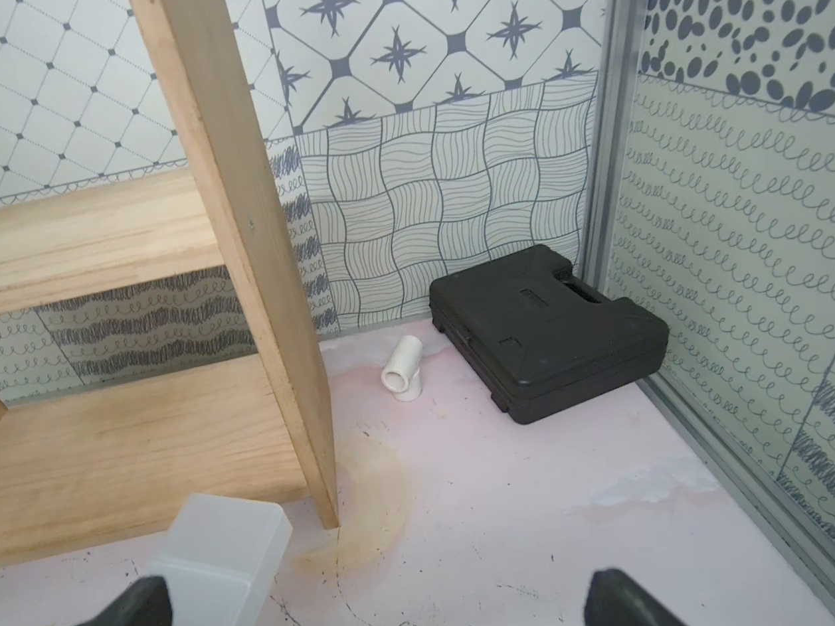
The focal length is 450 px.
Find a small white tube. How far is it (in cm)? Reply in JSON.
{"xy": [400, 376], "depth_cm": 52.7}
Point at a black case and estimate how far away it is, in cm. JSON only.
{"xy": [555, 343], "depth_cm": 48.0}
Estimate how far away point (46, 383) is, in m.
0.700
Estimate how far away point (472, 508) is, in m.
0.420
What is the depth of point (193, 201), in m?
0.334
